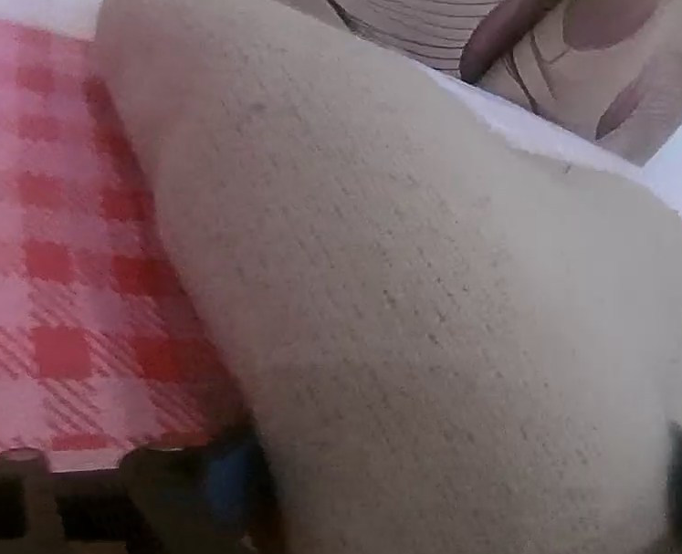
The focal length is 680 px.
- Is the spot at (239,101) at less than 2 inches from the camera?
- nope
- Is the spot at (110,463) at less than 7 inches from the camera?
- yep
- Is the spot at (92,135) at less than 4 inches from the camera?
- nope
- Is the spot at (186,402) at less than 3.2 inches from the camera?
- nope
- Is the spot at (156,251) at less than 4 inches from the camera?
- nope
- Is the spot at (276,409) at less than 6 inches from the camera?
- yep
